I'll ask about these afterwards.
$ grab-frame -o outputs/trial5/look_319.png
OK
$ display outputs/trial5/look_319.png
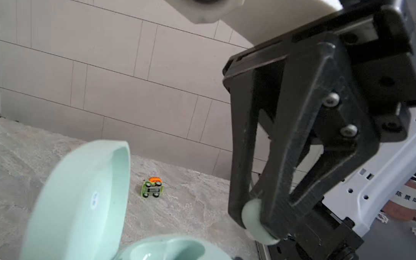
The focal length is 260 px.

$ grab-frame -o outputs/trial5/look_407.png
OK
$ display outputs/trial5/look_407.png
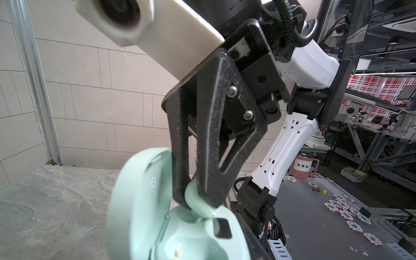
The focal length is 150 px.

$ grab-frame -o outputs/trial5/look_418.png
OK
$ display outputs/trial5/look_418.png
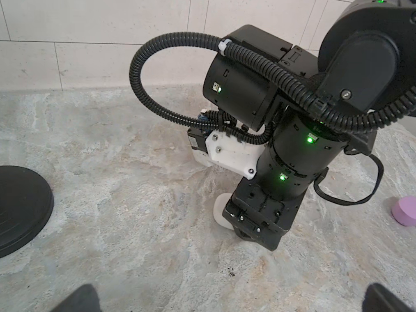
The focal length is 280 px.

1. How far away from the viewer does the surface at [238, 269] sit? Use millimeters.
around 321 millimeters
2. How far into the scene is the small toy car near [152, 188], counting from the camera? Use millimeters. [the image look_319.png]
around 535 millimeters
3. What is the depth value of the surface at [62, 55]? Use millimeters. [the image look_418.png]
around 502 millimeters
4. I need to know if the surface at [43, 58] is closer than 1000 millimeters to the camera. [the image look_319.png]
yep
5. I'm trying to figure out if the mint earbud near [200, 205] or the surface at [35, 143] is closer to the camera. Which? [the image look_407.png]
the mint earbud near [200, 205]
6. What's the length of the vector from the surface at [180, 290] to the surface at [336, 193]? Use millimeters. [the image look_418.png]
around 278 millimeters
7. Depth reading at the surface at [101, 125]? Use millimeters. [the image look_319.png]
around 696 millimeters
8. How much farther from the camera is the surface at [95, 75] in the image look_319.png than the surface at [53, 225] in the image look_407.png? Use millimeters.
254 millimeters
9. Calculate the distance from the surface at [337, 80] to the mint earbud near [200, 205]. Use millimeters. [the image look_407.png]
around 406 millimeters
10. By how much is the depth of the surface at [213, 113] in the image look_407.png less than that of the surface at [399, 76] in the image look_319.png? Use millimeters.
53 millimeters
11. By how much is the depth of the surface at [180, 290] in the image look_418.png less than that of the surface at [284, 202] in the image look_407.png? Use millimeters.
253 millimeters
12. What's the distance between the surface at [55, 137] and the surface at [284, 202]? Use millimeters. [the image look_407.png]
around 978 millimeters
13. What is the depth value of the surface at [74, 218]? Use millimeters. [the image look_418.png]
around 332 millimeters
